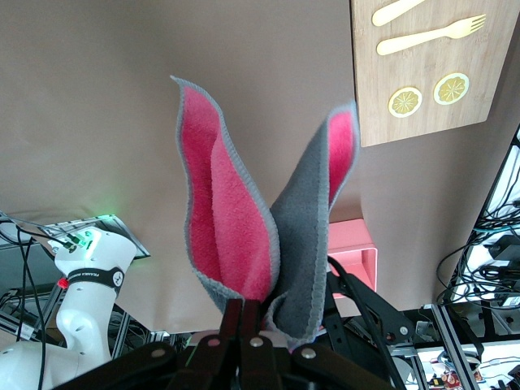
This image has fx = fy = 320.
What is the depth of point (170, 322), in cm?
131.2
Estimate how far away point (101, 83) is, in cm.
54.3
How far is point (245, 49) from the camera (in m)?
0.506
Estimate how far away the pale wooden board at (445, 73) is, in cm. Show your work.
Physical size ≈ 25.0 cm
Opposite edges: (356, 73), (500, 73)
Apparent size = 500 - 356 = 144 px
Depth = focal length · physical size / apparent size = 320 · 25.0 / 144 = 55.6 cm
